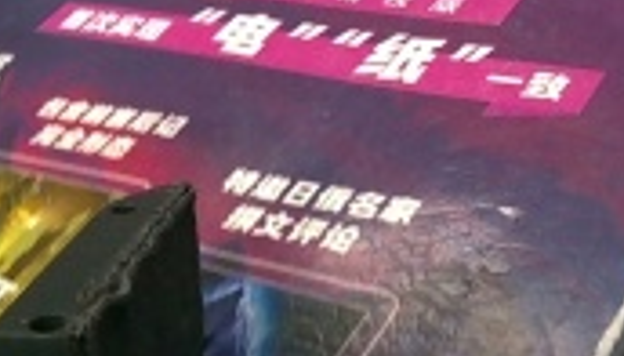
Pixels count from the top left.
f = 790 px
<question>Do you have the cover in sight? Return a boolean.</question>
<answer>true</answer>
